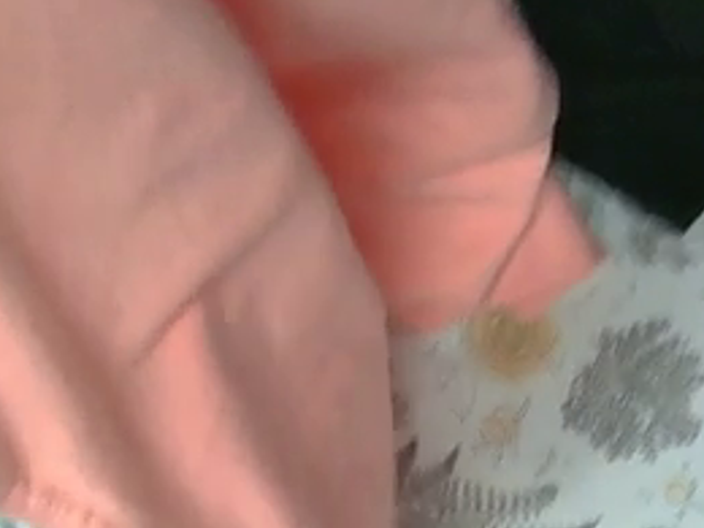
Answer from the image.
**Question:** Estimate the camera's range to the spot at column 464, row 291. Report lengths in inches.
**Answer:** 17.9

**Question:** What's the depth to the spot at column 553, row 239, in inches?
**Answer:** 17.9

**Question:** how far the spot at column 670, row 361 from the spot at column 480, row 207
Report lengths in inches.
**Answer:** 4.5

